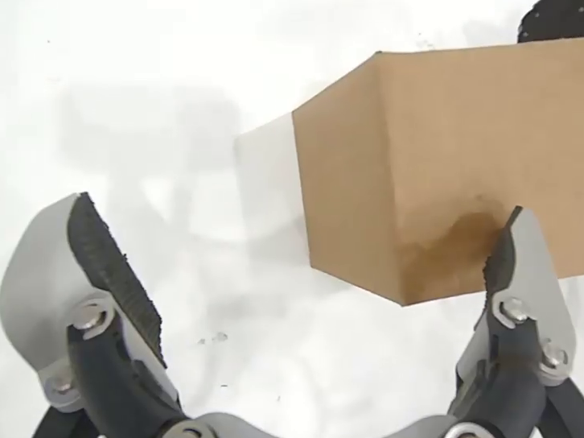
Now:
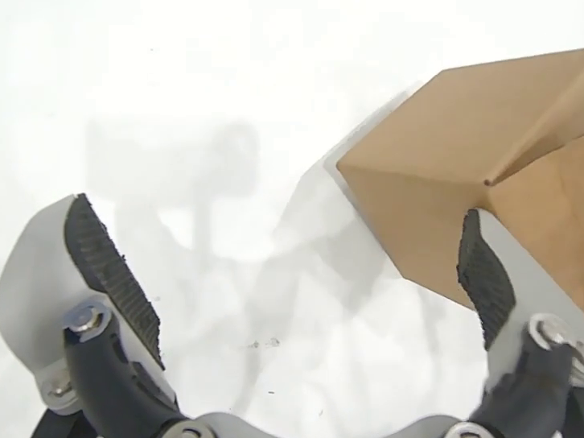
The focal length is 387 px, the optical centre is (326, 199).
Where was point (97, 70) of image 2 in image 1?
out of view
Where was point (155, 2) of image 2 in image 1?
out of view
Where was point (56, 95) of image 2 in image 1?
out of view
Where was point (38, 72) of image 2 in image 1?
out of view
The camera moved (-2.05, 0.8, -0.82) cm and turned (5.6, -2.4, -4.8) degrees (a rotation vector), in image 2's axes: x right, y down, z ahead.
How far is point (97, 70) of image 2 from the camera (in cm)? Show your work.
Same point in image 1: out of view, so can't triangulate
Estimated depth ~ 16.0 cm
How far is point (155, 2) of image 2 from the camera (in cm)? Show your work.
Same point in image 1: out of view, so can't triangulate
Estimated depth ~ 17.1 cm
